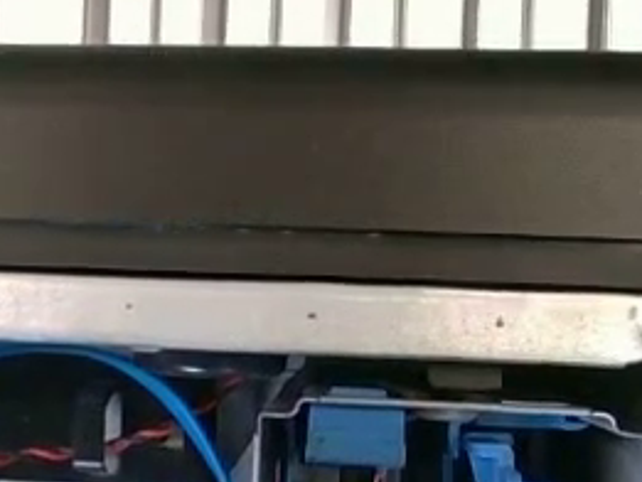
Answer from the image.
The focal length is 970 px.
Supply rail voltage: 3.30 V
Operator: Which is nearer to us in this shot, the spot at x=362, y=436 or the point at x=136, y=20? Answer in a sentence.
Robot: It looks like the spot at x=362, y=436 is nearer.
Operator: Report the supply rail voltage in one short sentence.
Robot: The supply rail voltage is 3.30 V.
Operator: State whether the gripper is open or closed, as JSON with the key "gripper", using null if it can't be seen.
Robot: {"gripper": null}
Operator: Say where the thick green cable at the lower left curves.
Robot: The thick cable there is blue, not green; it curves down to the right.
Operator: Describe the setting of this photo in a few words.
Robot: Inside an open machine or equipment housing
